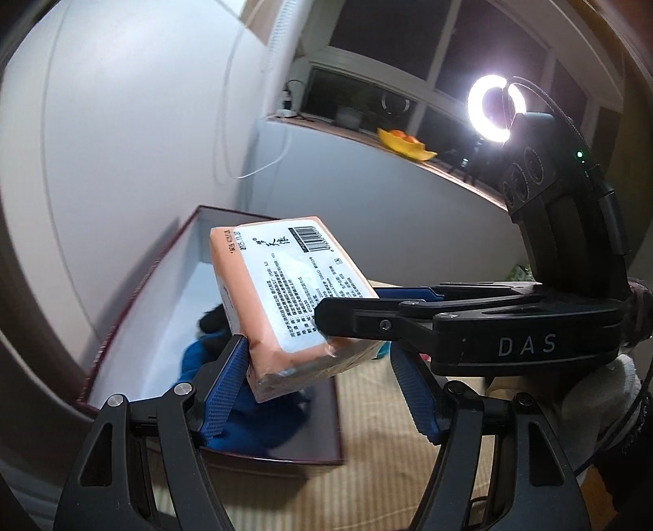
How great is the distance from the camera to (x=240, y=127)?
459 millimetres

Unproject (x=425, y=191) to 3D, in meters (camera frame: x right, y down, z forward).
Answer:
(0.306, -0.227, 0.711)

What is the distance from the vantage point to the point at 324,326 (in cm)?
11.5

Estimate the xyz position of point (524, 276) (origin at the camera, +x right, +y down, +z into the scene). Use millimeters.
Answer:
(850, 40, 835)

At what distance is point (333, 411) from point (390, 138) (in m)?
0.760

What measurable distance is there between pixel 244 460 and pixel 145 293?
0.174 m

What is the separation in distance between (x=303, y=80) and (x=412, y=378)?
4.692ft

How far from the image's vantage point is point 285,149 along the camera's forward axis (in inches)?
24.96

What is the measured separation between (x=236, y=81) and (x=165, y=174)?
0.785 feet

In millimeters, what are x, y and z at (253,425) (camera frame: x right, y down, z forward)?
(-50, 111, 144)

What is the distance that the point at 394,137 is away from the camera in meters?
0.680

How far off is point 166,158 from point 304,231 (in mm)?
204

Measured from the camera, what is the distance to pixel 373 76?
41.85 inches

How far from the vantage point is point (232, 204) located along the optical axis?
60.2 centimetres

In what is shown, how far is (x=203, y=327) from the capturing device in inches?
9.97

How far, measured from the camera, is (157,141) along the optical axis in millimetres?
195

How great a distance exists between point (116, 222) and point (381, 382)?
340mm

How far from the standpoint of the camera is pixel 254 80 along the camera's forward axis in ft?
1.389

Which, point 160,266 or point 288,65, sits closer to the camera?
point 160,266

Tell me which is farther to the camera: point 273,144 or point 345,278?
point 273,144

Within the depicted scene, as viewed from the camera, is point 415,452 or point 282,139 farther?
point 282,139

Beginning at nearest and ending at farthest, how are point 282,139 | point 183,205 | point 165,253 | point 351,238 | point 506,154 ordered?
point 506,154 < point 165,253 < point 183,205 < point 282,139 < point 351,238

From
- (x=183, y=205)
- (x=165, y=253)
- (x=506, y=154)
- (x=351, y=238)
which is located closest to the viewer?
(x=506, y=154)
